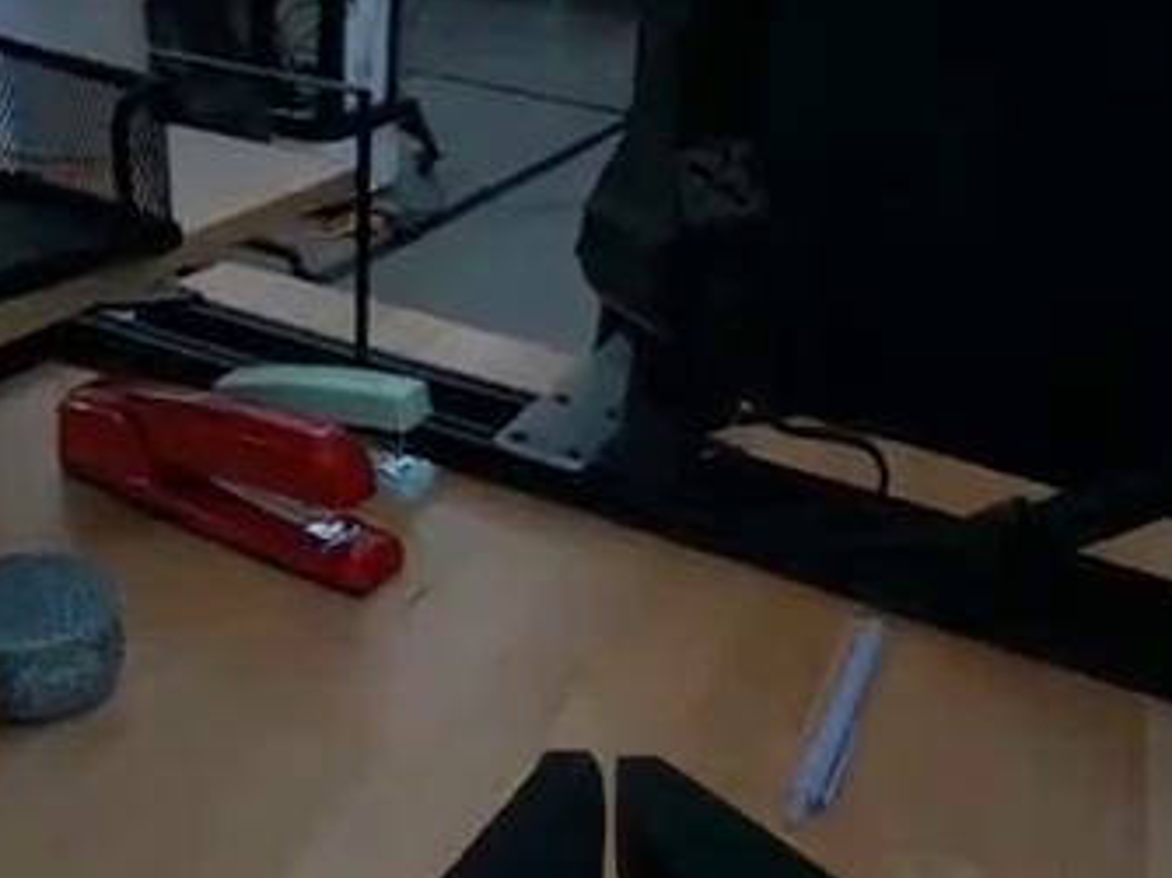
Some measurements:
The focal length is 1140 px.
To slide the blue patterned round tin located at column 26, row 610 to the horizontal centre of the photo, which way should it move, left or right? Format: JSON
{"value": "right"}
Which way should the blue patterned round tin located at column 26, row 610 slide to reach the nearer side edge of the photo, right or left? Format: JSON
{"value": "left"}
If I add a logo on one half, which half keeps it off the red stapler located at column 253, row 473, right or left? Format: JSON
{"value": "right"}
